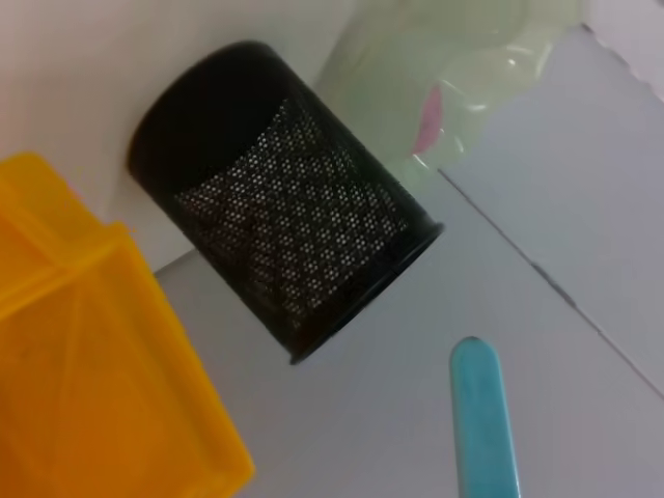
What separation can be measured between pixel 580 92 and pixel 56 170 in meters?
0.63

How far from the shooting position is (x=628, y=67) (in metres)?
0.80

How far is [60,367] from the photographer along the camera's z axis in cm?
18.8

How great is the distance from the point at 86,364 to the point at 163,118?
0.327 feet

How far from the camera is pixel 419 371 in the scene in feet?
1.39

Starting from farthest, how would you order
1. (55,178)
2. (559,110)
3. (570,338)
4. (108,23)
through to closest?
(559,110), (570,338), (108,23), (55,178)

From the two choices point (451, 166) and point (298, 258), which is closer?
point (298, 258)

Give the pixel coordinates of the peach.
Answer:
(425, 123)

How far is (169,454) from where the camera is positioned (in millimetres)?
176

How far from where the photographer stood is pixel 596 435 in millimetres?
454

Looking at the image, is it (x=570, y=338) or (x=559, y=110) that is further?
(x=559, y=110)

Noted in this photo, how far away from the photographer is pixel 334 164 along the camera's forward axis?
0.23 m

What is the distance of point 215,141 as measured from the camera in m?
0.23

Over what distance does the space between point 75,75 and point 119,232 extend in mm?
73

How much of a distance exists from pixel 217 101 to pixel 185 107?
0.01 metres

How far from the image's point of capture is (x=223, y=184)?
0.23 m

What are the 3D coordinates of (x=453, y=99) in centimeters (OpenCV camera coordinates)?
(8.5, -11.3, 46.9)

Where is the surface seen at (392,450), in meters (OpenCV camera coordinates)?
(0.033, 0.122, 0.384)

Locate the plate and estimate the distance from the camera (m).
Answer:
(457, 43), 0.300 m
